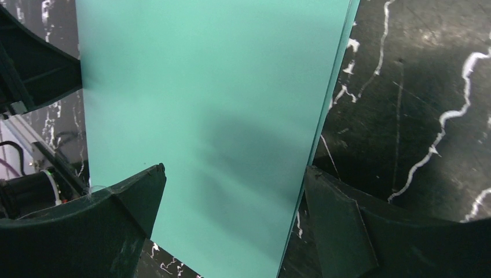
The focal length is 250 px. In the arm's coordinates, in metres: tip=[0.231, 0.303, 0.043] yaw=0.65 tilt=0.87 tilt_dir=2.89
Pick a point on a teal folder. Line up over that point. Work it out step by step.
Teal folder: at (206, 72)
Spot straight below the gripper: (256, 160)
Gap right in the picture ≈ -0.039 m
Gap up in the picture ≈ 0.058 m
Picture right, in the arm's axes = (cos(yaw), sin(yaw)) = (cos(0.65), sin(0.65)) = (0.796, 0.605)
Picture up, in the arm's axes = (-sin(yaw), cos(yaw)) = (-0.605, 0.796)
Move = gap right × picture right + gap up × picture up = -0.039 × (0.796, 0.605) + 0.058 × (-0.605, 0.796) = (-0.066, 0.023) m
Target = tip + move = (0.231, 0.303) + (-0.066, 0.023) = (0.165, 0.326) m
Length of the move = √((-0.066)² + 0.023²) = 0.070 m
Lined up before the move (within 0.02 m)? 0.070 ≥ 0.02, so no
